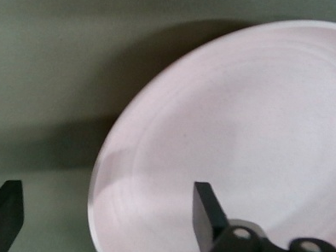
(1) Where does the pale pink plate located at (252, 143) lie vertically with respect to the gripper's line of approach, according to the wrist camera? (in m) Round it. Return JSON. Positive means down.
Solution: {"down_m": -0.02}
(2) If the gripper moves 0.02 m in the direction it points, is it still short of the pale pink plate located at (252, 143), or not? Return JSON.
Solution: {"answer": true}
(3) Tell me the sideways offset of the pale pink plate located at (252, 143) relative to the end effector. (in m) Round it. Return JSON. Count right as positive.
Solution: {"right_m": 0.08}
